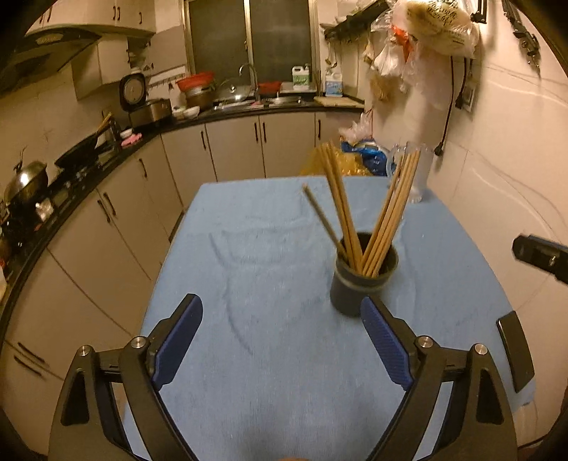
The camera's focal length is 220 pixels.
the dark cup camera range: 26.2 cm.
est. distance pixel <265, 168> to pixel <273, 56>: 108.1 cm.
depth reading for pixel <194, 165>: 147.3 cm.
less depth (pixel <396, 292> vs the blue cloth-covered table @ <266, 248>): Pixel <396, 292>.
